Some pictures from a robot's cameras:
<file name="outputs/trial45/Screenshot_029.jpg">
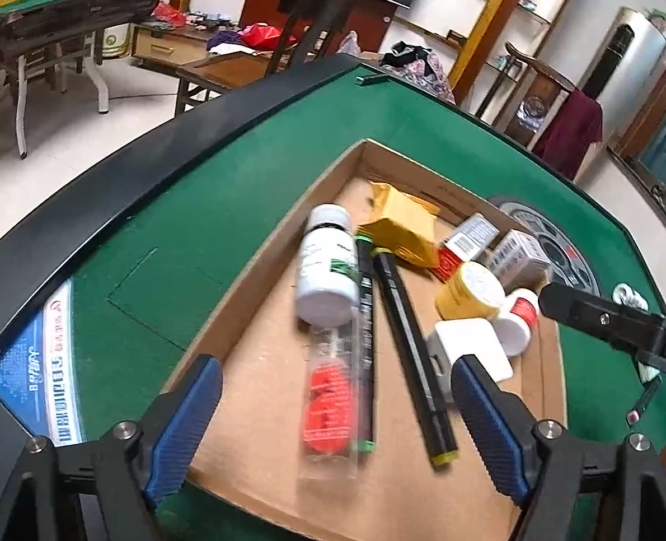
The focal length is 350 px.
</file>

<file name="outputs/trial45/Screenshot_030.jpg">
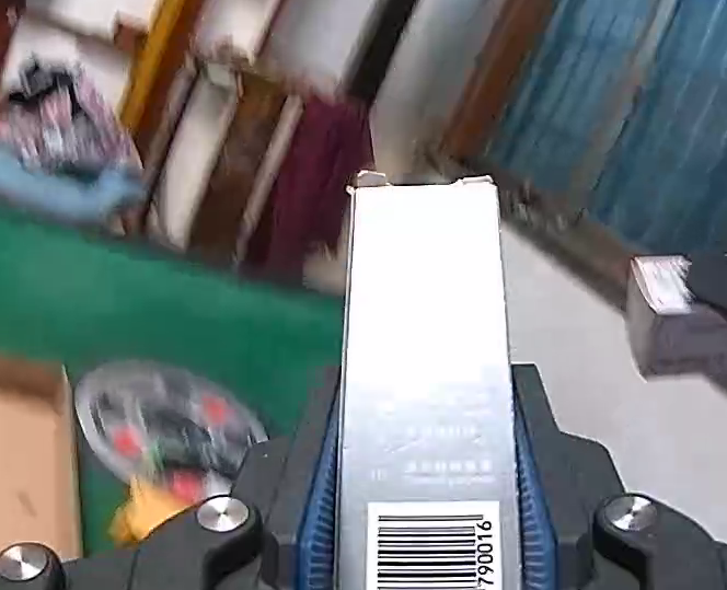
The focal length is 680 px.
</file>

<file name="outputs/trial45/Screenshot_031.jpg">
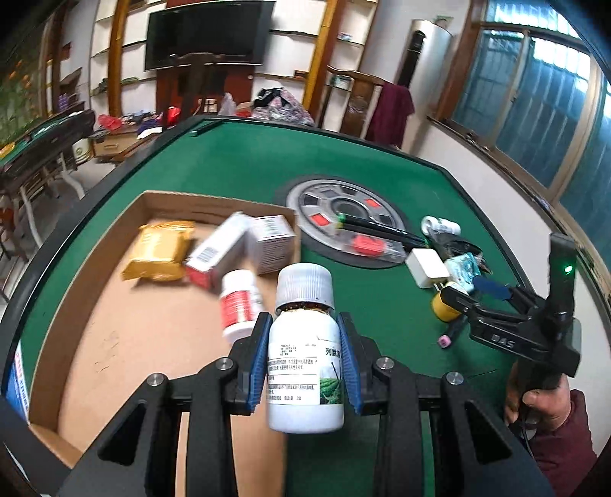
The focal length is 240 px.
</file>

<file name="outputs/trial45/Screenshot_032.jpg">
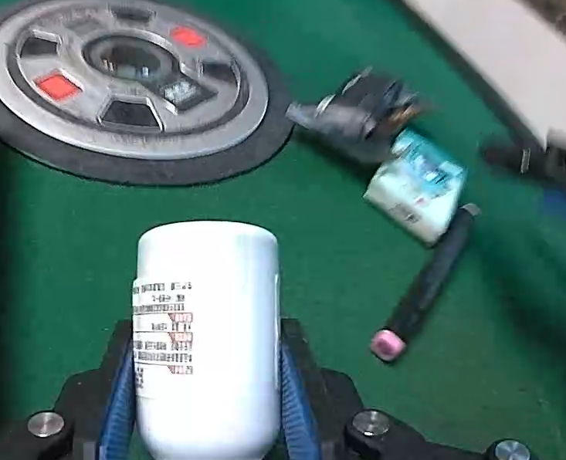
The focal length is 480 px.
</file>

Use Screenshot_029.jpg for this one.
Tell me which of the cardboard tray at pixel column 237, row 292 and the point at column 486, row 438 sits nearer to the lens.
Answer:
point at column 486, row 438
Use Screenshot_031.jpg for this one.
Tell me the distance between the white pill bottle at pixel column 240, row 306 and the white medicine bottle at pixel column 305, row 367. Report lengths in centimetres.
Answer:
9.6
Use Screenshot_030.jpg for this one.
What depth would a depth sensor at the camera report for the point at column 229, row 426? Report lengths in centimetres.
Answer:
64.8
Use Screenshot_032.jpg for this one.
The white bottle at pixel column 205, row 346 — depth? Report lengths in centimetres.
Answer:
9.6
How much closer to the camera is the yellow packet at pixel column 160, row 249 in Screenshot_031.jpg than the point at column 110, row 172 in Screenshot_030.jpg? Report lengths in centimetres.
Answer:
191.0
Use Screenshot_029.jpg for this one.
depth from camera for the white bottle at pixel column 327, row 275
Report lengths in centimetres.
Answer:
17.9
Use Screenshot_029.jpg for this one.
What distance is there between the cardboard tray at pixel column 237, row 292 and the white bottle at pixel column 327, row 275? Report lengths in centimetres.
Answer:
4.8
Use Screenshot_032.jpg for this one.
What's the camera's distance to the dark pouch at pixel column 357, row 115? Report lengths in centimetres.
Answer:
28.8
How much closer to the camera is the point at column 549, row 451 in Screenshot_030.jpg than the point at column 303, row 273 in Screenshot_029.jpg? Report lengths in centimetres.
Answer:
8.7
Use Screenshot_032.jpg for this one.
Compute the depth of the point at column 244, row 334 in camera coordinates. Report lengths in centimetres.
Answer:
9.8
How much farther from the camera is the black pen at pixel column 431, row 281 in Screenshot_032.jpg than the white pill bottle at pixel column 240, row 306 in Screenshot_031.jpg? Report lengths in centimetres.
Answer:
7.5
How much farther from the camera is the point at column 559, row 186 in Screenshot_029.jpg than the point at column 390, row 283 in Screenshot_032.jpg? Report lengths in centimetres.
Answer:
38.0
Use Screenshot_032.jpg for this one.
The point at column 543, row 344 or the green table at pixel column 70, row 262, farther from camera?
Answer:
point at column 543, row 344
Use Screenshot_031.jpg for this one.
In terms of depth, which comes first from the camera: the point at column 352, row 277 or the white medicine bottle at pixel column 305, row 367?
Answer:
white medicine bottle at pixel column 305, row 367
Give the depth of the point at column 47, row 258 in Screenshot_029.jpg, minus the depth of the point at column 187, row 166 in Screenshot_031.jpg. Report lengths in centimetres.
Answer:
-21.5
